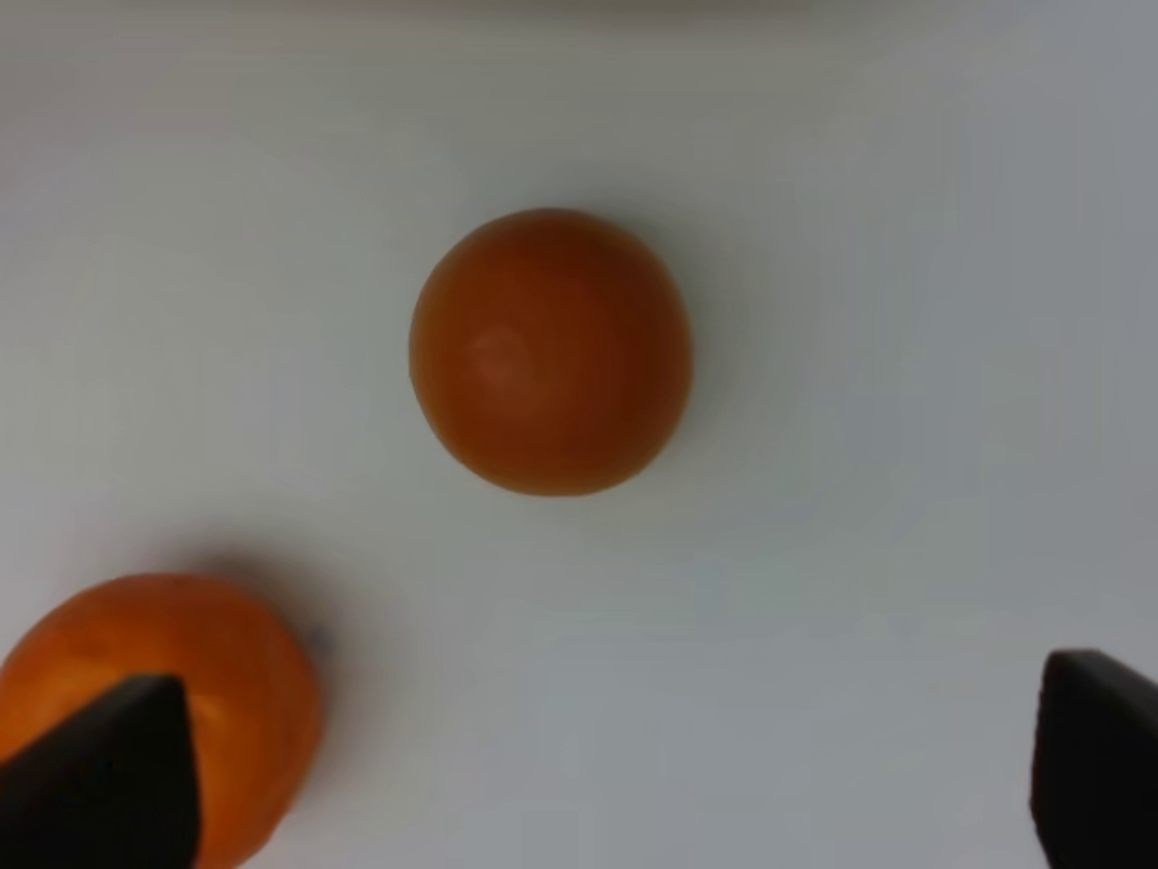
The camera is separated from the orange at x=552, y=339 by 9.1 in.
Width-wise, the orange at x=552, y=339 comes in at 2.5 in.
